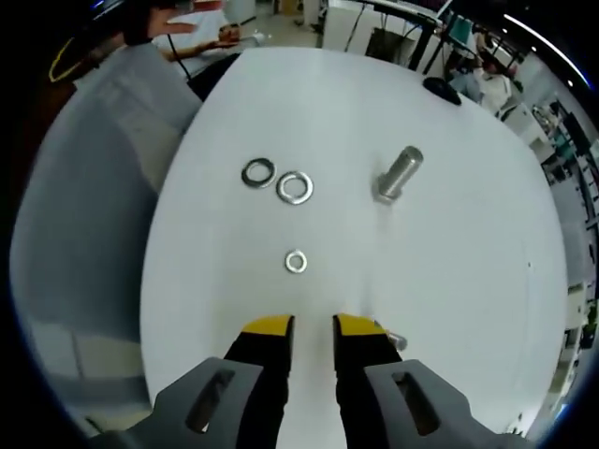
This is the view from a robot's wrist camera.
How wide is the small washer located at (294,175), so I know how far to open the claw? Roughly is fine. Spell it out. three centimetres
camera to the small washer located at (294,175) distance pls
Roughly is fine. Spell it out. nineteen centimetres
